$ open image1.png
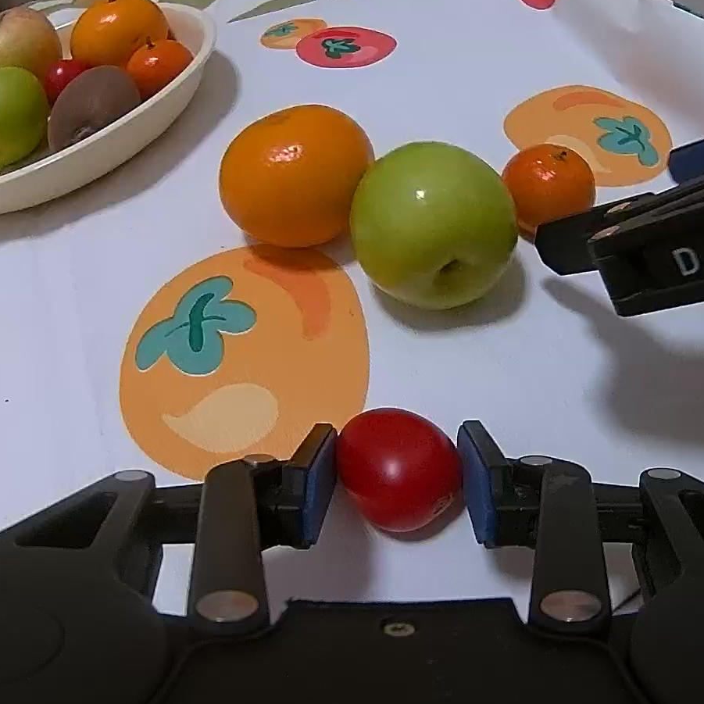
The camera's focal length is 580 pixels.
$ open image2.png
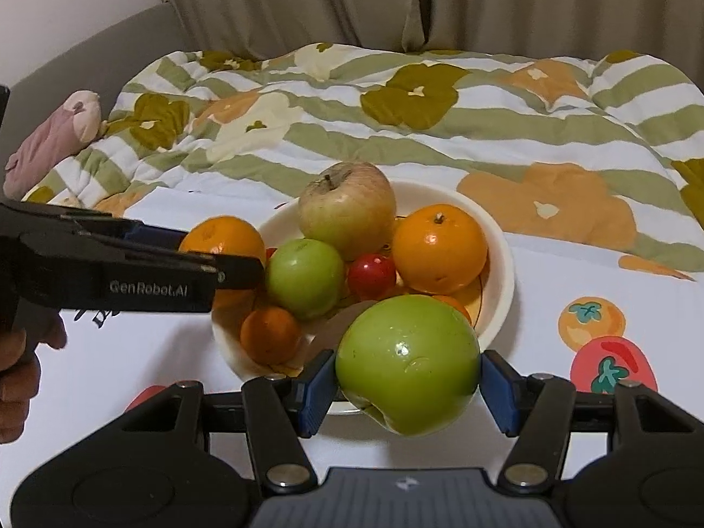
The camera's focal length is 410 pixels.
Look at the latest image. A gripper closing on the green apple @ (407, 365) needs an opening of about 46 mm.
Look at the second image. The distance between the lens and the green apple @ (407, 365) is 117 mm.
